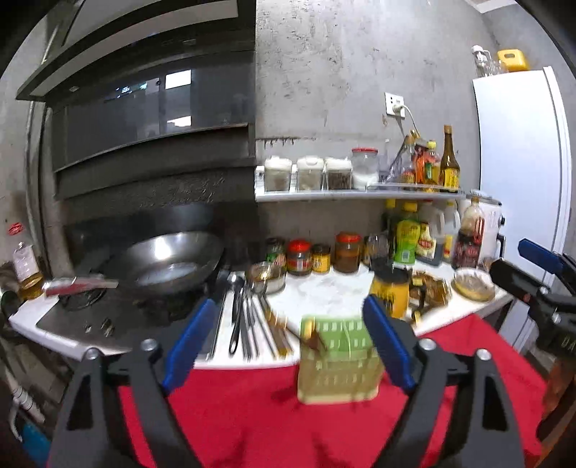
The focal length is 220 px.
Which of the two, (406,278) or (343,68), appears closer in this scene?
(406,278)

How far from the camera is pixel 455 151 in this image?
2.373 feet

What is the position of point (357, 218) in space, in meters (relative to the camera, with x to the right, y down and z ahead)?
(0.253, -0.088, 0.767)

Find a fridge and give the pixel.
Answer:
(518, 162)

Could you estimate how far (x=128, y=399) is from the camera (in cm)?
24.9

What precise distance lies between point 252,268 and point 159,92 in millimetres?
652

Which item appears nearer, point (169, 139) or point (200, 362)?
point (200, 362)

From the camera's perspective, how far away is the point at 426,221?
73.7cm

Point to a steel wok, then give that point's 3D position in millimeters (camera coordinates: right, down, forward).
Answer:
[169,262], at (-375, 64, 637)

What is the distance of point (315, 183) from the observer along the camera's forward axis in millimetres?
622

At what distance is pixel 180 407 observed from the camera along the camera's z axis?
0.266m

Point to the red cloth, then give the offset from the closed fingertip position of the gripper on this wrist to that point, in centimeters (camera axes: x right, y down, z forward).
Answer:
(252, 414), offset (-5.5, 23.9, 14.3)

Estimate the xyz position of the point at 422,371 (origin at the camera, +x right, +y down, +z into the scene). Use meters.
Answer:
(0.051, 0.048, 0.061)

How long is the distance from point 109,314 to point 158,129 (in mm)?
577

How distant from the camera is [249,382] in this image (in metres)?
0.338

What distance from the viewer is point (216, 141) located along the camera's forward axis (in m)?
0.601

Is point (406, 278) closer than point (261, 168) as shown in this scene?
Yes

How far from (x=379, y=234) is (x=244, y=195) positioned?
481mm

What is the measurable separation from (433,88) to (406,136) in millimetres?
365

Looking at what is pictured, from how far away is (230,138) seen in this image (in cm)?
60.5
